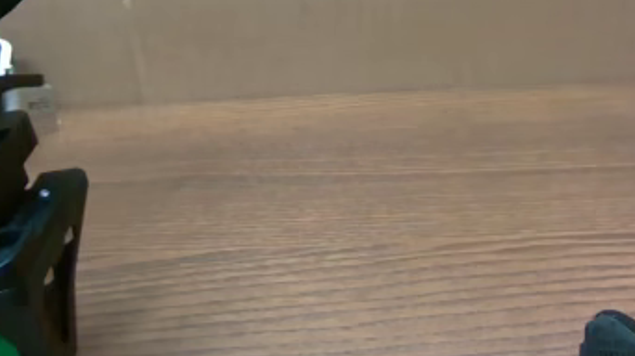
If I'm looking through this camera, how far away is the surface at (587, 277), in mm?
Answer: ~382 mm
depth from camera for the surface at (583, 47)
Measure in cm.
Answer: ~61.8 cm
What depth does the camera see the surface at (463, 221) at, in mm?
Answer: ~434 mm
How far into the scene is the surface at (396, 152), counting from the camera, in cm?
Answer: ~52.3 cm
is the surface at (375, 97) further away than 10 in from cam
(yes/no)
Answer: Yes
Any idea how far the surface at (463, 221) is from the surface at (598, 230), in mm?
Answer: ~90 mm
